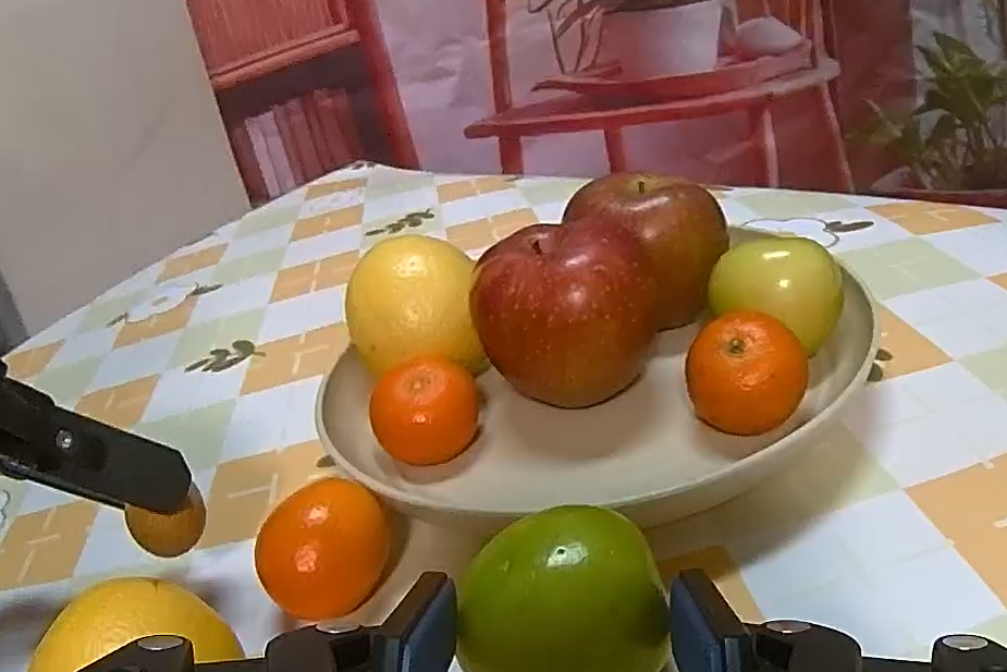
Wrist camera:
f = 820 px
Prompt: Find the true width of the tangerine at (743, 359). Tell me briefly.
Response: Best guess: 37 mm.

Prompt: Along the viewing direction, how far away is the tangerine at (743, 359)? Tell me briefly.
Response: 234 mm, roughly.

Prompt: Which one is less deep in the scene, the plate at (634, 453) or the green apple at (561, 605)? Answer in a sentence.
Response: Pretty sure it's the green apple.

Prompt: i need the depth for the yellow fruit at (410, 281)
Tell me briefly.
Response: Looks like 282 mm.

